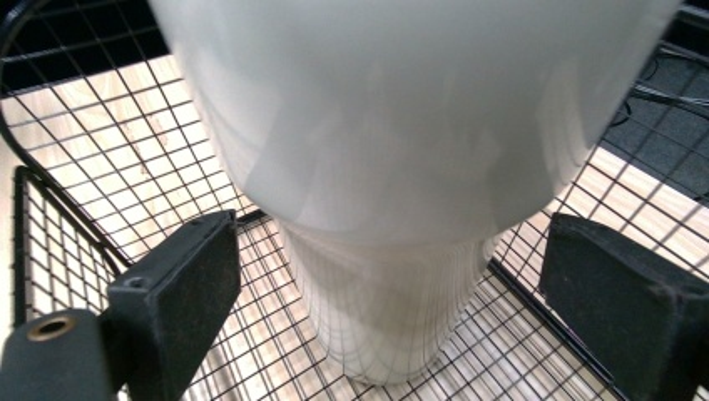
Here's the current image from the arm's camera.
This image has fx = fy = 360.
Operator: Find the depth of pixel 552,236. Measure in cm.
Robot: approx. 9 cm
Operator: What's the distance between pixel 634,345 and pixel 552,236? Measure in cm.
Robot: approx. 3 cm
Operator: How much extra distance from the camera does pixel 581,192 have compared with pixel 338,345? Measure in cm.
Robot: approx. 12 cm
Operator: Compared to pixel 459,261, how much farther from the lens is pixel 168,233? Measure in cm.
Robot: approx. 17 cm
